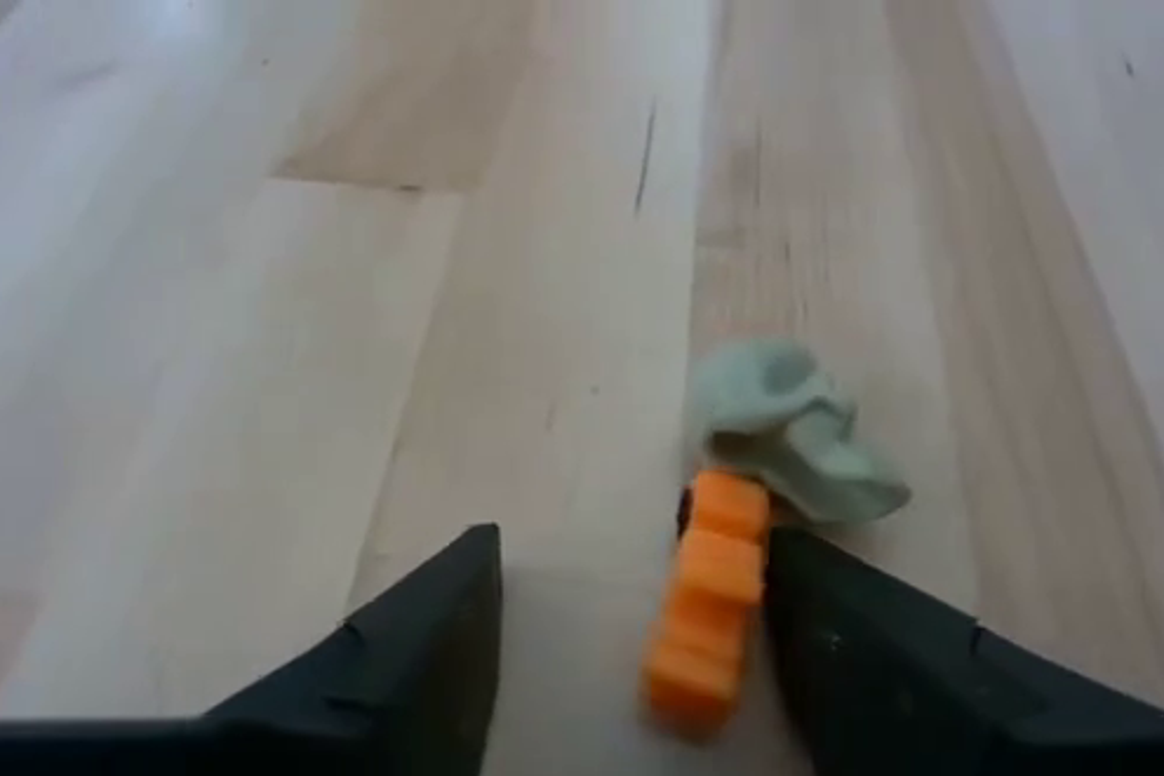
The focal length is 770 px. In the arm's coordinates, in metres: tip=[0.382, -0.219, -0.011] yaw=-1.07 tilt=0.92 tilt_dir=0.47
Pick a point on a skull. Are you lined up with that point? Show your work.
Skull: pixel (795, 436)
Going straight down, the gripper lands at: (639, 563)
Gap right in the picture ~ 0.019 m
Gap up in the picture ~ 0.011 m
Picture right, in the arm's axes = (cos(yaw), sin(yaw)) = (cos(-1.07), sin(-1.07)) = (0.480, -0.877)
Picture up, in the arm's axes = (-sin(yaw), cos(yaw)) = (0.877, 0.480)
Move = gap right * picture right + gap up * picture up = 0.019 * (0.480, -0.877) + 0.011 * (0.877, 0.480) = (0.019, -0.011) m
Goal = tip + move = (0.382, -0.219) + (0.019, -0.011) = (0.401, -0.230) m
Distance to move = sqrt(0.019**2 + (-0.011)**2) = 0.022 m
Lined up (within 0.02 m)? 0.022 >= 0.02, so no
